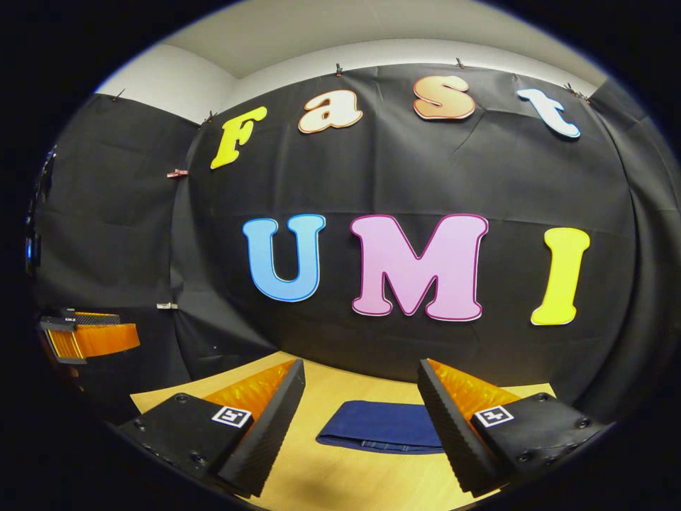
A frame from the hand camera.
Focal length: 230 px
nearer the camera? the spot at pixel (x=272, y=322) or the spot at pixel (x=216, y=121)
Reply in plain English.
Looks like the spot at pixel (x=272, y=322).

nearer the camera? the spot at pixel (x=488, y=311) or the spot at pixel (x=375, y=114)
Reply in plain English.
Looks like the spot at pixel (x=488, y=311).

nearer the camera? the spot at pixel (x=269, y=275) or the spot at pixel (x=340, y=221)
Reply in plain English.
Looks like the spot at pixel (x=340, y=221).

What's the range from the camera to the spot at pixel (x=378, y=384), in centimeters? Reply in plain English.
About 68.6 centimeters.

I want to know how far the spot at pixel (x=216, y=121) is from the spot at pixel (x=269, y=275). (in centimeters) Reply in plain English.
Roughly 127.1 centimeters.

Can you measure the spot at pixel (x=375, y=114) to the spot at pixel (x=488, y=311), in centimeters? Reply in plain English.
79.1 centimeters

